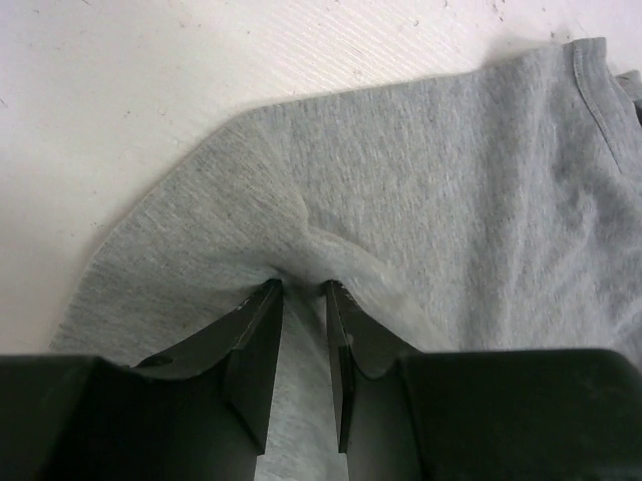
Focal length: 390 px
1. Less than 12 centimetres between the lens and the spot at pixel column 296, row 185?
Nope.
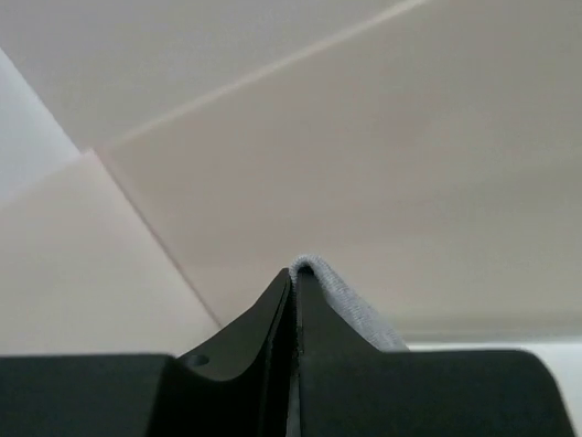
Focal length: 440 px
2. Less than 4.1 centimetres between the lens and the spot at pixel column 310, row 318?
Nope.
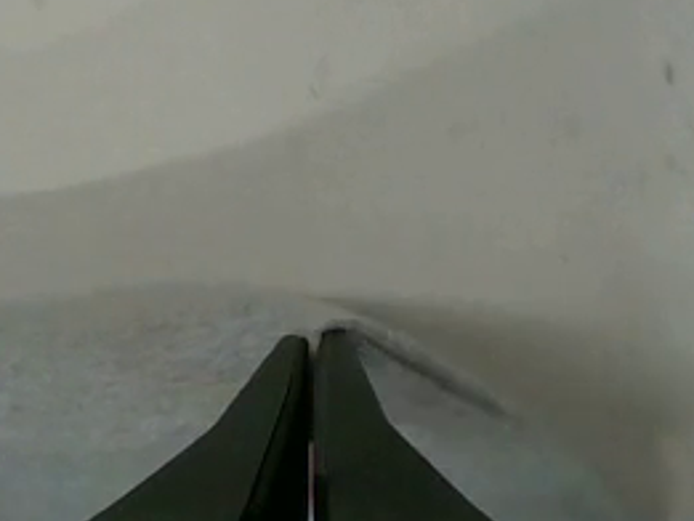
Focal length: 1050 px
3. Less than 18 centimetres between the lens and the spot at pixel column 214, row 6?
Nope.
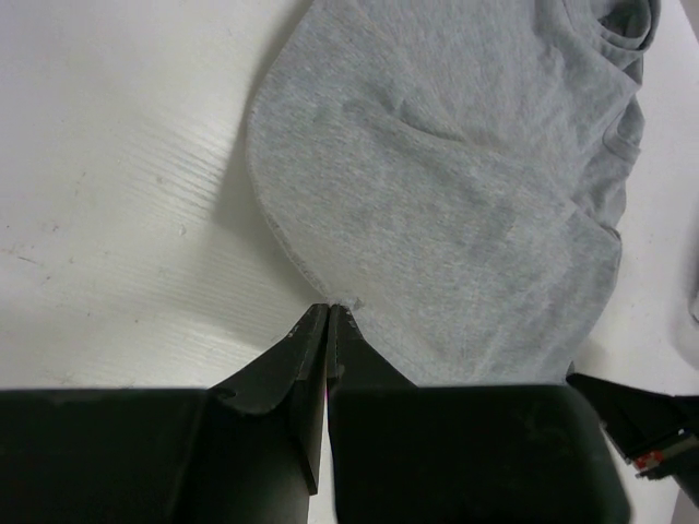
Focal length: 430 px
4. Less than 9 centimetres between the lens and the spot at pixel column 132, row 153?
Nope.
